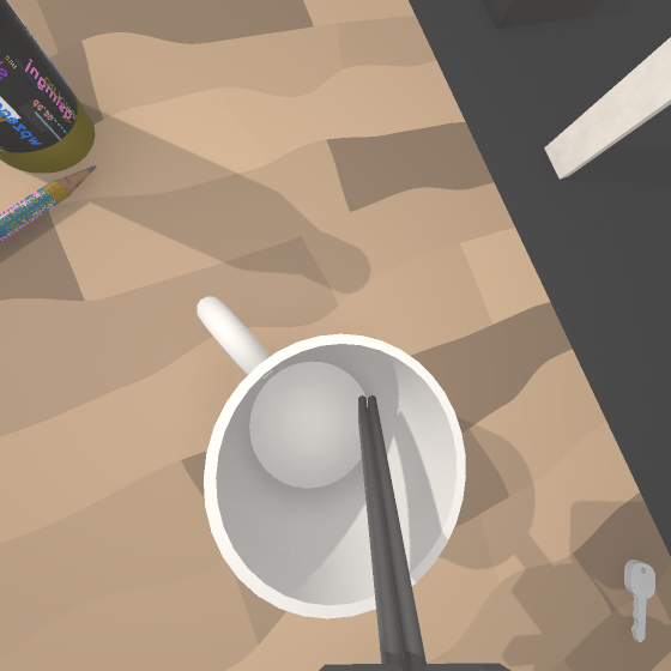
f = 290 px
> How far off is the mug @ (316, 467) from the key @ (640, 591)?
approx. 0.227 m
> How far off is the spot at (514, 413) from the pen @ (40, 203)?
approx. 0.302 m
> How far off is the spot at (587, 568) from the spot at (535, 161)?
approx. 1.692 m
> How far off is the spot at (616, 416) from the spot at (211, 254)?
approx. 1.679 m
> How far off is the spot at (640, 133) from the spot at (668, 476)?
approx. 1.696 m
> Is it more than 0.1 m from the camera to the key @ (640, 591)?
yes
